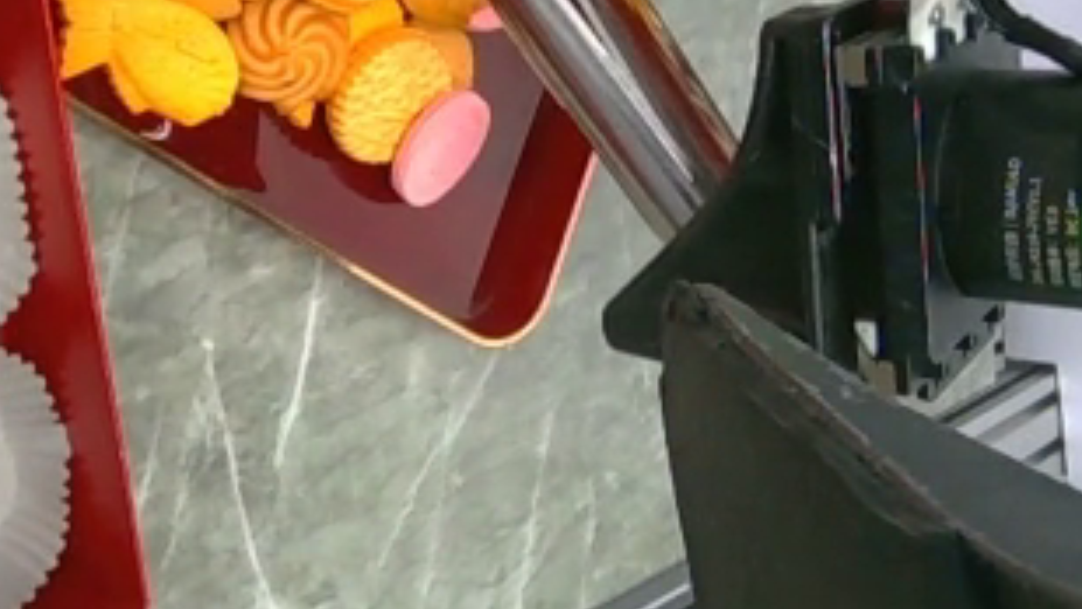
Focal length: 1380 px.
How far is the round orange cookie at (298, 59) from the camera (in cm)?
44.1
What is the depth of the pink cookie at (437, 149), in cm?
49.3
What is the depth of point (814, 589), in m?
0.097
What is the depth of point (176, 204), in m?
0.433
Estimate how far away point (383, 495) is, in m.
0.486
